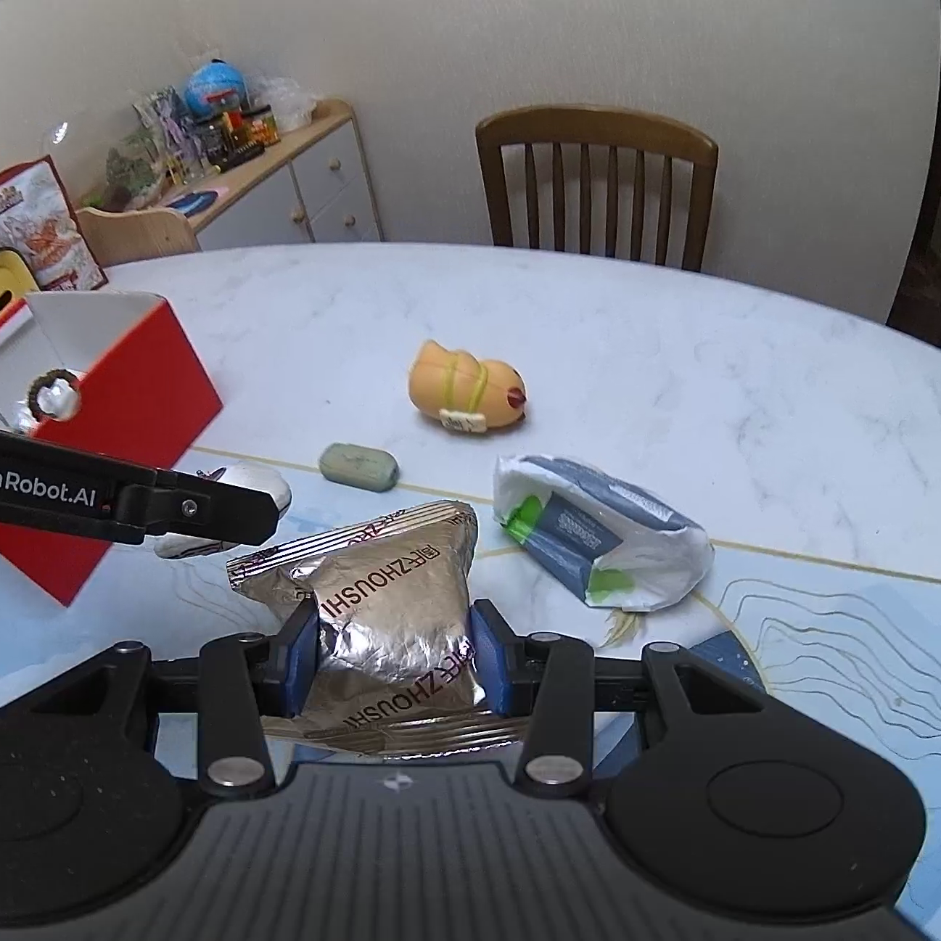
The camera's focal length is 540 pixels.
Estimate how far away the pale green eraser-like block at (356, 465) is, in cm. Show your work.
True size ≈ 5.0 cm
Endpoints: (320, 457), (398, 475)
Apparent size = √((398 − 320)² + (475 − 457)²) = 80 px
Distance = focal length × true size ÷ apparent size = 540 × 5.0 ÷ 80 = 33.8 cm
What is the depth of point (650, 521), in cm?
20.5
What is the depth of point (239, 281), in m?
0.54
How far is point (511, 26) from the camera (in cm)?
70.1
